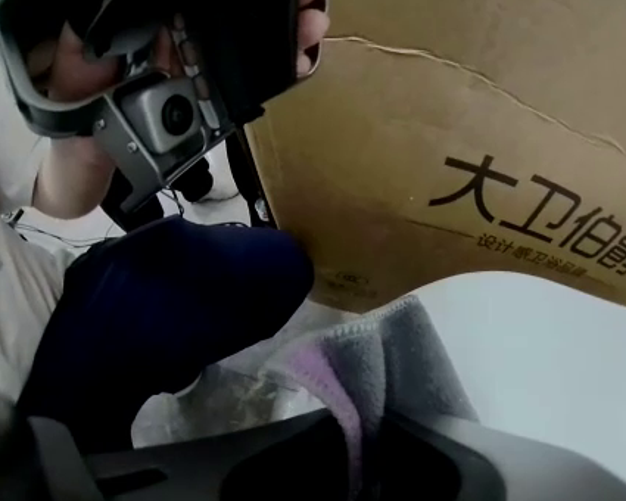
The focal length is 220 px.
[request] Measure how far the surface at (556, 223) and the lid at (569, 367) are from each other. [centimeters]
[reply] 17.6
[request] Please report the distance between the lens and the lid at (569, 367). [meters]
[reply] 0.080
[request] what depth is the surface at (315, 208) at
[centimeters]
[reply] 31.3
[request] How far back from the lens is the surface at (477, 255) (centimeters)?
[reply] 25.4
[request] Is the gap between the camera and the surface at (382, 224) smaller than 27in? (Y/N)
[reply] Y
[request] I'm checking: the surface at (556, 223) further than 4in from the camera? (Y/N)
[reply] Y
